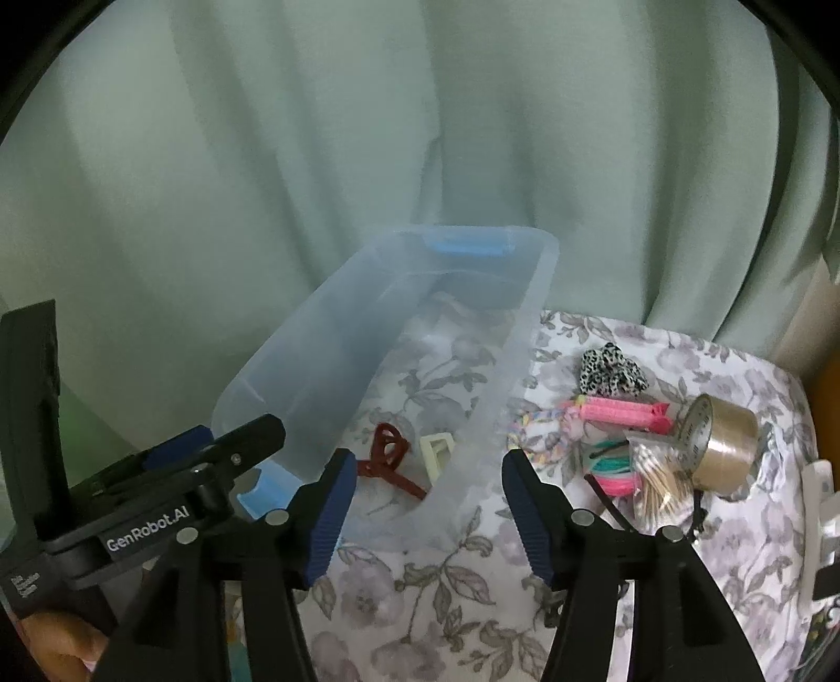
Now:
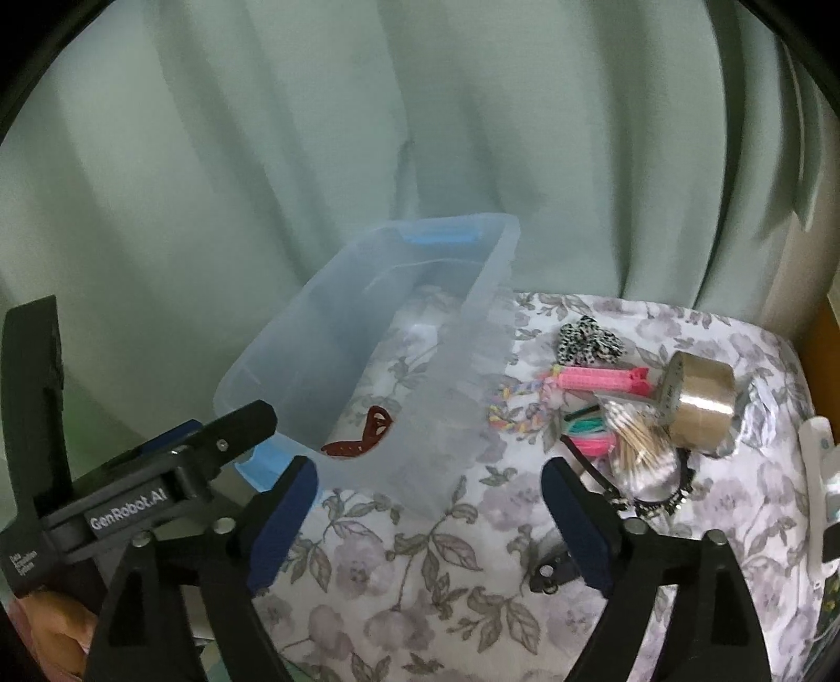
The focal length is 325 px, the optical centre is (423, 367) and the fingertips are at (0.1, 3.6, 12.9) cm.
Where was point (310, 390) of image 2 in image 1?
[316, 401]
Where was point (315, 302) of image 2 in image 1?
[326, 308]
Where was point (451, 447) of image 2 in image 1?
[467, 474]
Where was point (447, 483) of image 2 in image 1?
[462, 513]
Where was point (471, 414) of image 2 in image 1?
[489, 441]
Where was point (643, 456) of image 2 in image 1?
[667, 502]
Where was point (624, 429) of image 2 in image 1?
[650, 473]
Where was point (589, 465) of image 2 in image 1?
[610, 503]
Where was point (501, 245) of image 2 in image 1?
[540, 267]
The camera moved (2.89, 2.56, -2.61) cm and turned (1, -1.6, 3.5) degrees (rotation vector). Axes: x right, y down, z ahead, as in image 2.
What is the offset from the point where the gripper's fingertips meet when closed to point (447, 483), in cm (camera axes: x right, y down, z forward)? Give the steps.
In image 1: (462, 513)
Lens distortion: too large to triangulate
Depth by eye ≈ 28.0 cm
Right of the camera ≈ 2.2 cm
Down from the camera ≈ 10.5 cm
From the fingertips = (right, down, depth) − fingertips = (2.2, 10.5, 28.0) − (0.1, 3.6, 12.9) = (2.1, 6.9, 15.1) cm
Between the fingers? no
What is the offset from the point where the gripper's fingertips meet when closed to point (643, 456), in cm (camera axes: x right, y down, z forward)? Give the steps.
In image 1: (667, 502)
Lens distortion: too large to triangulate
Depth by eye ≈ 19.9 cm
Right of the camera ≈ 16.8 cm
Down from the camera ≈ 6.8 cm
From the fingertips = (right, down, depth) − fingertips = (16.8, 6.8, 19.9) − (0.1, 3.6, 12.9) = (16.7, 3.2, 7.0) cm
Between the fingers? no
